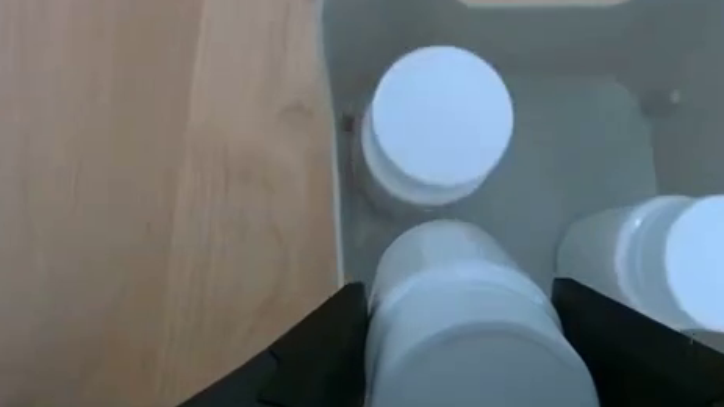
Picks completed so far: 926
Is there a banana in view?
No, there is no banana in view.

Depth to the bottle near (476, 360), please. I need it in inches.
2.7

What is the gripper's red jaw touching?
The jaws are black, not red.

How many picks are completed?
926 picks

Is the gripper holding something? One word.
Yes

